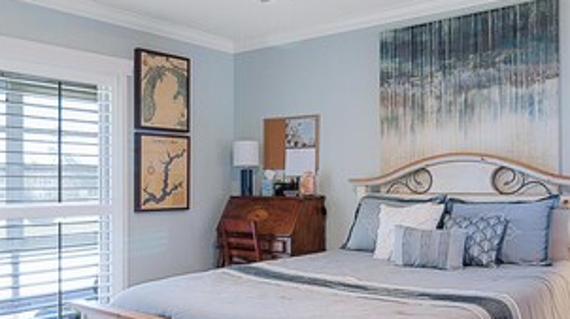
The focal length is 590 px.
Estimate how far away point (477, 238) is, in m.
3.281
